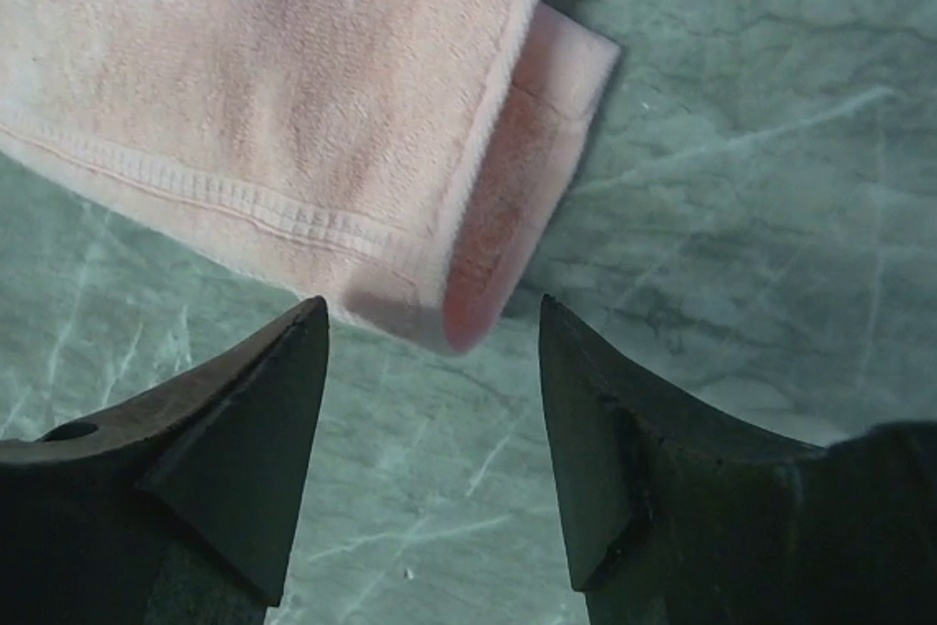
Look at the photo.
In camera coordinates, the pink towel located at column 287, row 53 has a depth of 153 mm.
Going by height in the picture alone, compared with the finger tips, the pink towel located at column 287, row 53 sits higher.
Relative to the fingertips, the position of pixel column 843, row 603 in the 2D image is lower.
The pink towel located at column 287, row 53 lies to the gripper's left.
